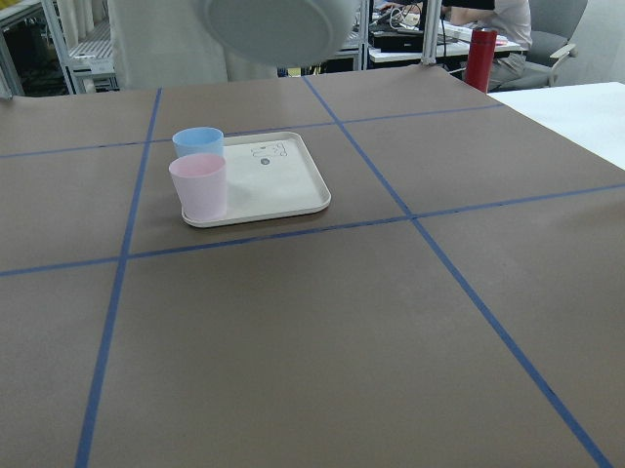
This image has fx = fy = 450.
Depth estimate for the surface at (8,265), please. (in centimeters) In camera coordinates, the surface at (8,265) has a depth of 58.0 centimeters.
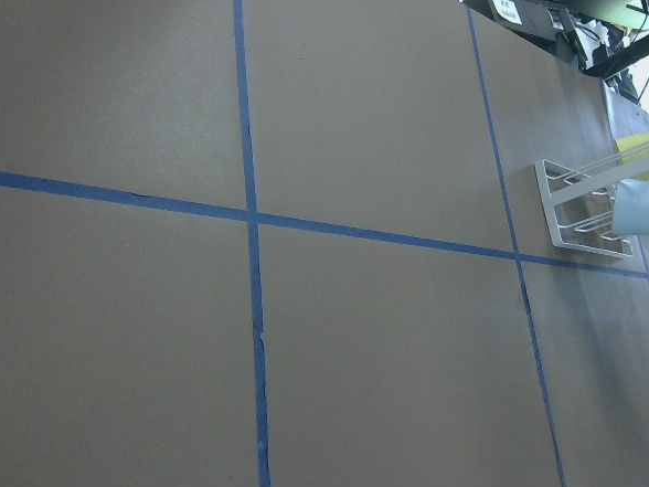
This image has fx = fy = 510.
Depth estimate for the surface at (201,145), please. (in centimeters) In camera coordinates, the surface at (201,145) has a depth of 43.1 centimeters.
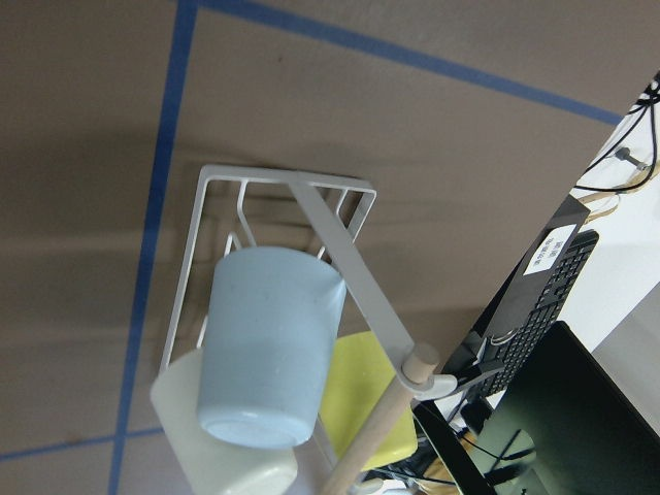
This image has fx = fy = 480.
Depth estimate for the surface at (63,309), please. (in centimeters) In camera coordinates, the surface at (63,309) has a depth of 33.7 centimeters.
